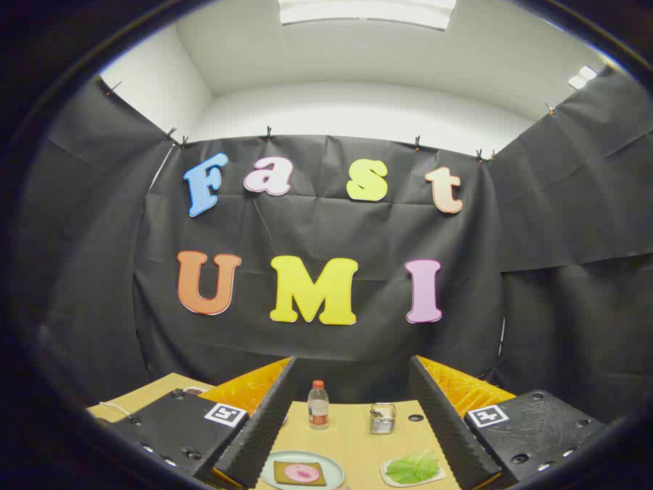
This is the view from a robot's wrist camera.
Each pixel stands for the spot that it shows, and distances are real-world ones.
d(the spot at pixel 351,195, the spot at pixel 432,87) ... 65.6 inches
which nearer the spot at pixel 207,268 or the spot at pixel 251,168 ... the spot at pixel 207,268
the spot at pixel 339,261 or the spot at pixel 432,87 farther away ... the spot at pixel 432,87
range to the spot at pixel 479,259 ... 36.1 inches
